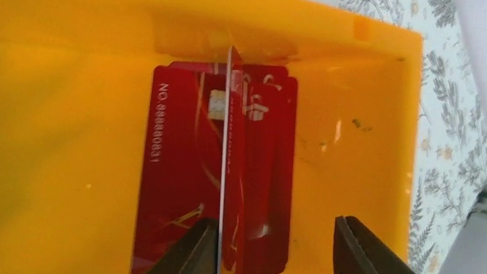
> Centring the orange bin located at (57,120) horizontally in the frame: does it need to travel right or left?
right
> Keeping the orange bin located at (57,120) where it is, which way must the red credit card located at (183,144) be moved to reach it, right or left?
left
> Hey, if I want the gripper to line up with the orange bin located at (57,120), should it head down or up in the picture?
up
